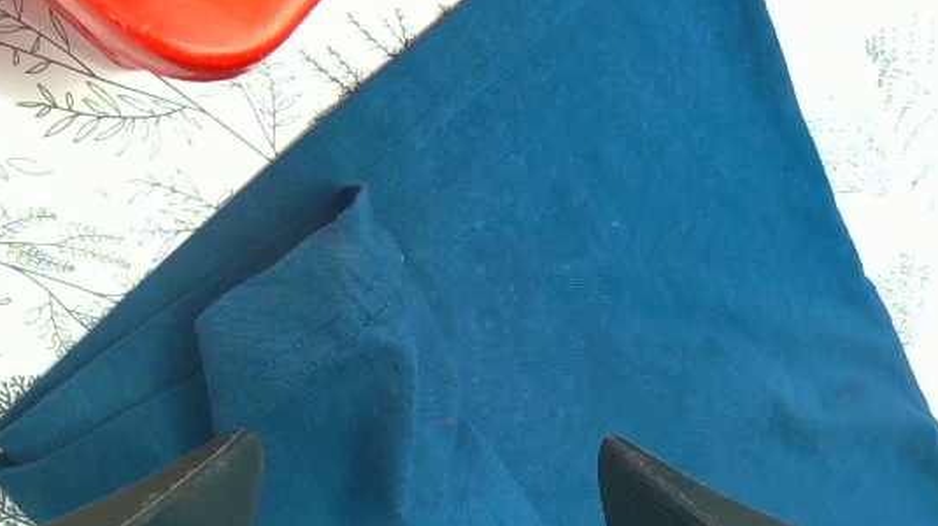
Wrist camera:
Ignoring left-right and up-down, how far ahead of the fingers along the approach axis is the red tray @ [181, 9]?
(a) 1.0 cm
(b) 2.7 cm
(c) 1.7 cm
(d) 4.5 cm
b
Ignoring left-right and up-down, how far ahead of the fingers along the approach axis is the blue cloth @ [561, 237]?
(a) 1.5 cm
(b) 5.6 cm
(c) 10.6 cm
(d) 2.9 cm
c
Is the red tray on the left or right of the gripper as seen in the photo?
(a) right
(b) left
b
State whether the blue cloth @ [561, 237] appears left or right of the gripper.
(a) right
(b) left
a
